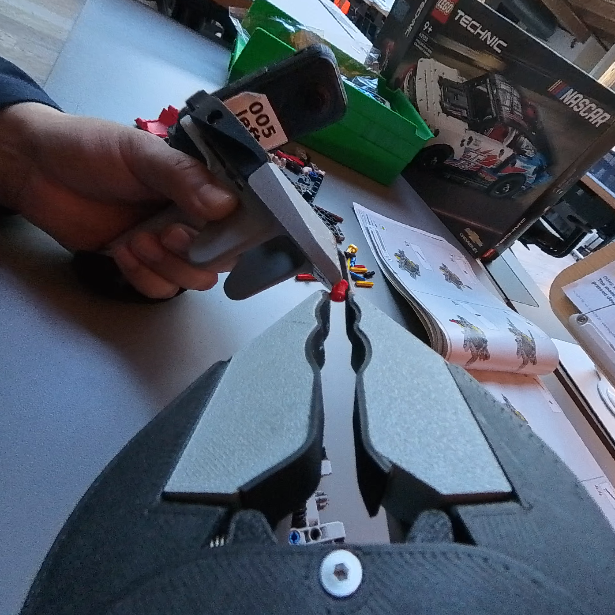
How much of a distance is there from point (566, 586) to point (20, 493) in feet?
0.635

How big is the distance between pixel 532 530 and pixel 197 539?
55mm

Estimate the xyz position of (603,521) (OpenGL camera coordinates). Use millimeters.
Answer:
(50, -36, -53)

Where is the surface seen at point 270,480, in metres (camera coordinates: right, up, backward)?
(-0.006, -0.033, -0.065)

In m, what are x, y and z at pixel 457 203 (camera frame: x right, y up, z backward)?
(0.266, 0.176, -0.604)

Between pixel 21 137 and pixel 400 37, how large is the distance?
2.274 ft

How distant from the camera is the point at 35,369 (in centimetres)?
19.1

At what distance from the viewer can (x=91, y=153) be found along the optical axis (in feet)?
0.639

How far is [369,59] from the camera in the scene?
0.654 m

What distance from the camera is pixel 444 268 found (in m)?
0.491

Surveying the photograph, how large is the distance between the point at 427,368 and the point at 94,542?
7.6 cm

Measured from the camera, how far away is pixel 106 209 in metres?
0.211

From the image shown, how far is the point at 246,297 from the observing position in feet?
0.635

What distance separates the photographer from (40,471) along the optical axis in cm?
16.3

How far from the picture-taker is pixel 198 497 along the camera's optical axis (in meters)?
0.063

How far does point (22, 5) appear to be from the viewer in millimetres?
2012
